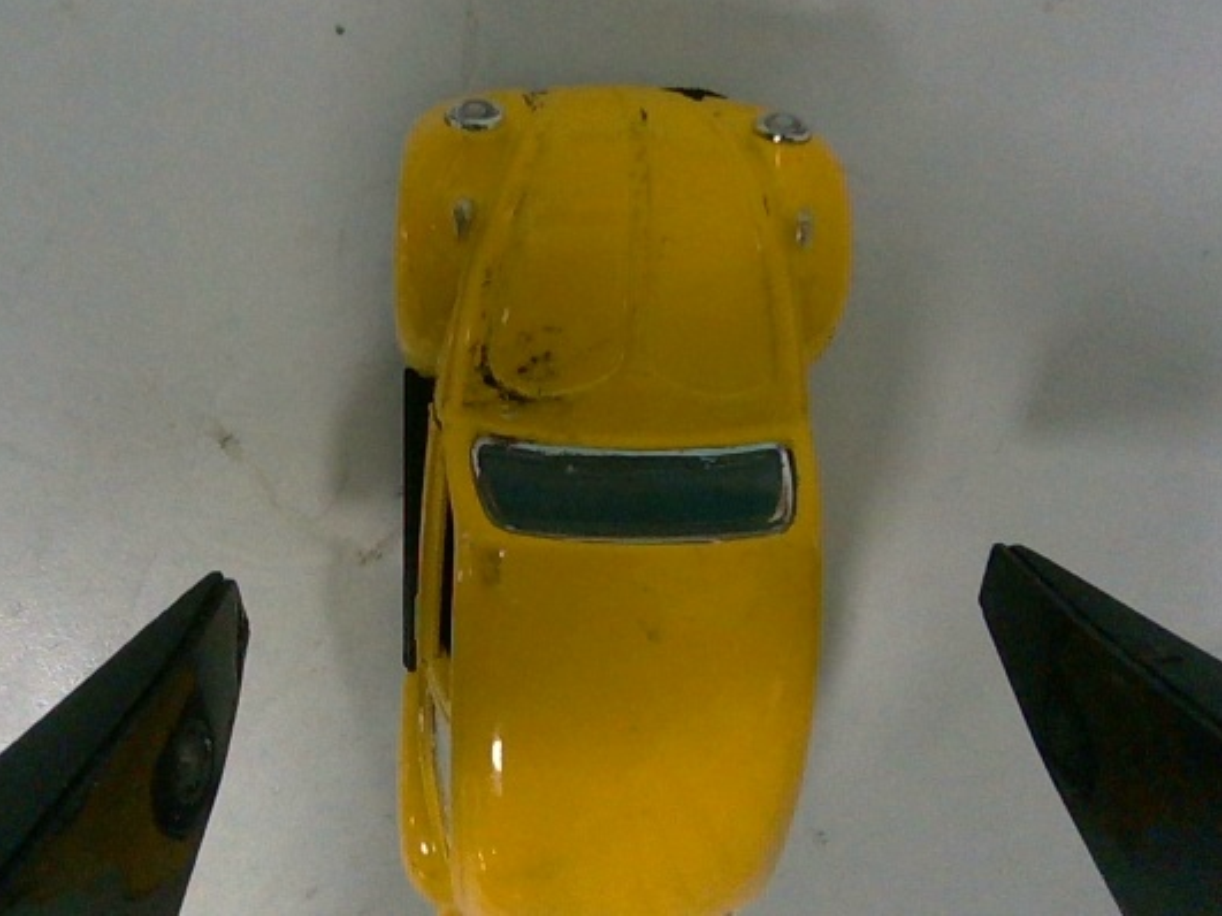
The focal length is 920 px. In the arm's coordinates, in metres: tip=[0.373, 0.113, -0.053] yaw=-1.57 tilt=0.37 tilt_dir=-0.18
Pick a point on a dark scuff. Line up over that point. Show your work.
Dark scuff: pixel (514, 367)
Where the gripper would land: (572, 580)
Offset right in the picture ≈ -0.008 m
Offset up in the picture ≈ 0.025 m
Picture right, in the arm's axes = (cos(yaw), sin(yaw)) = (cos(-1.57), sin(-1.57)) = (0.001, -1.000)
Picture up, in the arm's axes = (-sin(yaw), cos(yaw)) = (1.000, 0.001)
Move = offset right × picture right + offset up × picture up = -0.008 × (0.001, -1.000) + 0.025 × (1.000, 0.001) = (0.025, 0.008) m
Goal = tip + move = (0.373, 0.113) + (0.025, 0.008) = (0.398, 0.121) m
Distance to move = √(0.025² + 0.008²) = 0.026 m
Already lined up (within 0.02 m)? 0.026 ≥ 0.02, so no
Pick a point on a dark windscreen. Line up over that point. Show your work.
Dark windscreen: pixel (629, 491)
Where the gripper would land: (572, 580)
Offset right in the picture ≈ 0.002 m
Offset up in the picture ≈ 0.015 m
Picture right, in the arm's axes = (cos(yaw), sin(yaw)) = (cos(-1.57), sin(-1.57)) = (0.001, -1.000)
Picture up, in the arm's axes = (-sin(yaw), cos(yaw)) = (1.000, 0.001)
Move = offset right × picture right + offset up × picture up = 0.002 × (0.001, -1.000) + 0.015 × (1.000, 0.001) = (0.015, -0.002) m
Goal = tip + move = (0.373, 0.113) + (0.015, -0.002) = (0.388, 0.111) m
Distance to move = √(0.015² + (-0.002)²) = 0.015 m
Already lined up (within 0.02 m)? 0.015 < 0.02, so yes
